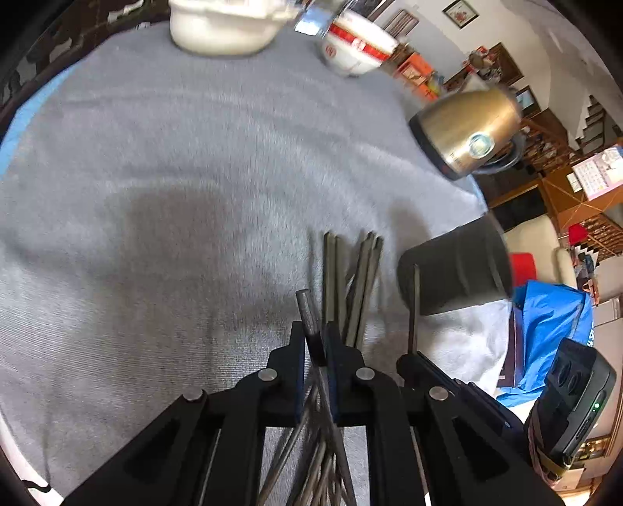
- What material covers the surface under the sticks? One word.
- Cloth
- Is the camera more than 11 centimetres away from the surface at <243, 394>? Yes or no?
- No.
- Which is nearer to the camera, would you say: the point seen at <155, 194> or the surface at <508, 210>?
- The point seen at <155, 194>.
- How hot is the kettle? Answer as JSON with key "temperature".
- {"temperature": "can't tell from the photo"}
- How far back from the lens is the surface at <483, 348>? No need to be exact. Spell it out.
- Thirty centimetres.
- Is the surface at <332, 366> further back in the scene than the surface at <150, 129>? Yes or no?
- No.
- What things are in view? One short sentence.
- A gripper, some dark sticks, a dark cup, a gold-coloured kettle, a white bowl with a red band, a white container and a blue bag are in view.
